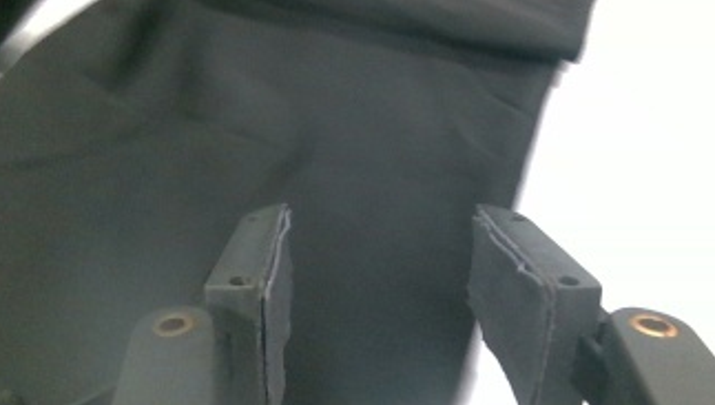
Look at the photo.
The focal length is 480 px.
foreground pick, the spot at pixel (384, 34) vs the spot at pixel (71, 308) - the spot at pixel (71, 308)
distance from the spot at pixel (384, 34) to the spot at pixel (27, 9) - 150 mm
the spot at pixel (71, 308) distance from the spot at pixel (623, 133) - 178 mm
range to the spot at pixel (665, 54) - 190 mm
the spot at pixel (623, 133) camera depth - 168 mm
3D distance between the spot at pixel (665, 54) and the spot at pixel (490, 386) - 156 mm
